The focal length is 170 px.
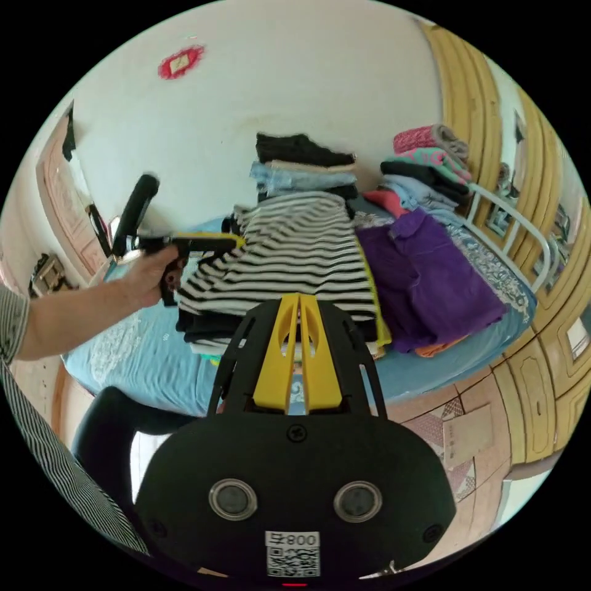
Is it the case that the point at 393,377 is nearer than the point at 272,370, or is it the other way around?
the point at 272,370

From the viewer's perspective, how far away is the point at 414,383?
312 mm

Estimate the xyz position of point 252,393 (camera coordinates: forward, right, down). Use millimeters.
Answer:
(62, -19, 36)

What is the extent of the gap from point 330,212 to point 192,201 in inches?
40.07

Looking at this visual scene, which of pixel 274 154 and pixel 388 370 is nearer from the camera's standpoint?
pixel 388 370

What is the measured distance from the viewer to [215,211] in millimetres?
999

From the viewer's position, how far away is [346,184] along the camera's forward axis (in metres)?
0.598

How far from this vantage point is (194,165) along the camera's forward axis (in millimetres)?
737

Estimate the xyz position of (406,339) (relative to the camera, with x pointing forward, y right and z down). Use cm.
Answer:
(27.7, 19.3, 6.9)

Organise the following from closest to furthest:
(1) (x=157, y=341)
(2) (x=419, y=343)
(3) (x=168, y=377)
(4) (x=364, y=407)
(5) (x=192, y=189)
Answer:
(4) (x=364, y=407) → (2) (x=419, y=343) → (3) (x=168, y=377) → (1) (x=157, y=341) → (5) (x=192, y=189)

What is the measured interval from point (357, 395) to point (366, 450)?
2.3cm

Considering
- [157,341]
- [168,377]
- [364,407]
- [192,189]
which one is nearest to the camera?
[364,407]

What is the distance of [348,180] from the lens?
58.5cm

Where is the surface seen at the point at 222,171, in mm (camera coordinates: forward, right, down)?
(805, -461, -775)

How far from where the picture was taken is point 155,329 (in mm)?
549

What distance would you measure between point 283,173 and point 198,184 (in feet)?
2.354

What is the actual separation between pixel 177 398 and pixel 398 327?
0.559m

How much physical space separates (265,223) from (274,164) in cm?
29.5

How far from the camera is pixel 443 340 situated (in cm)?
25.3

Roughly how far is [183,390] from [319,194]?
681mm

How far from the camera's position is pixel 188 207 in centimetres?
93.7

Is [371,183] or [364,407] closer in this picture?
[364,407]

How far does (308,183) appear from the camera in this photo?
549 millimetres
